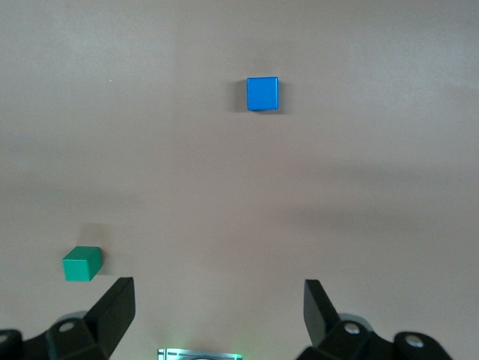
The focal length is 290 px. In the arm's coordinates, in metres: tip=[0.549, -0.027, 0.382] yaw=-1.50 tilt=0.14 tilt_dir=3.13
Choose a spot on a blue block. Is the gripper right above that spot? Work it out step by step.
Blue block: at (262, 89)
Spot straight below the gripper: (235, 159)
Offset right in the image ≈ 0.045 m
Offset up in the image ≈ 0.121 m
Image right, in the arm's axes = (cos(yaw), sin(yaw)) = (cos(-1.50), sin(-1.50)) = (0.071, -0.997)
Image up, in the arm's axes = (-sin(yaw), cos(yaw)) = (0.997, 0.071)
Move = offset right * image right + offset up * image up = 0.045 * (0.071, -0.997) + 0.121 * (0.997, 0.071) = (0.124, -0.036) m
New position = tip + move = (0.549, -0.027) + (0.124, -0.036) = (0.673, -0.063) m
Distance to move = sqrt(0.124^2 + (-0.036)^2) = 0.129 m
Lined up (within 0.02 m)? 0.129 >= 0.02, so no
